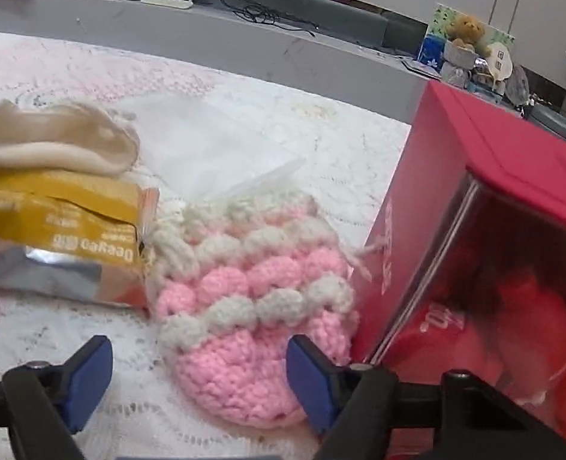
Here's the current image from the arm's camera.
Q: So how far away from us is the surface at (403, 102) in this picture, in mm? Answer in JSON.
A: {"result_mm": 1557}
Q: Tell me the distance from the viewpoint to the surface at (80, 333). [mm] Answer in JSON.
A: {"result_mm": 162}
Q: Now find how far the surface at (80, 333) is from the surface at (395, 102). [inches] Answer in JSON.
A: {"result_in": 61.8}
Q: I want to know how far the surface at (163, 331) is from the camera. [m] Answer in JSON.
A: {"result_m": 0.155}
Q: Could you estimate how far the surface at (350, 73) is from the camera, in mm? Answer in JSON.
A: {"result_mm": 1528}
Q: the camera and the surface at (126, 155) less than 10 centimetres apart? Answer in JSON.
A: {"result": false}
